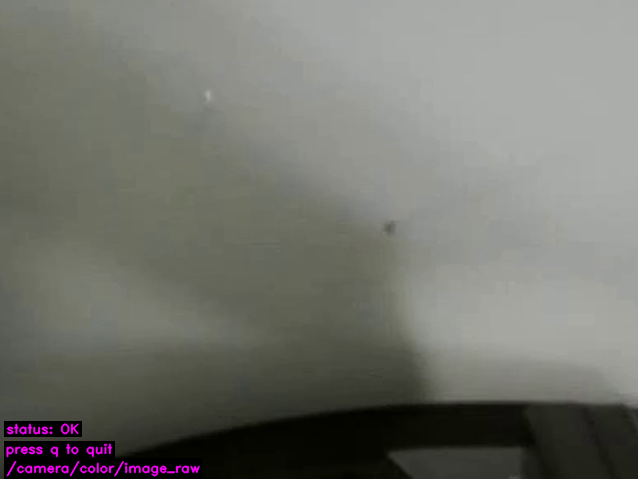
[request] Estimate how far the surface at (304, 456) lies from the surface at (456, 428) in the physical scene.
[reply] around 2.5 centimeters
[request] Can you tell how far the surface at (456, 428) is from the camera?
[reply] around 19.1 centimeters
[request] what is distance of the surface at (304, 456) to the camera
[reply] around 19.1 centimeters
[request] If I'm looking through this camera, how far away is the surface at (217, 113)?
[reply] around 16.8 centimeters
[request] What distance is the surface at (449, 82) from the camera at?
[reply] around 16.4 centimeters
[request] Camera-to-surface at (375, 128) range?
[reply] around 16.9 centimeters
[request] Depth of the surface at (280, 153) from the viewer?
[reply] around 17.1 centimeters
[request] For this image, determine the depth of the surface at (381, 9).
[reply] around 15.9 centimeters
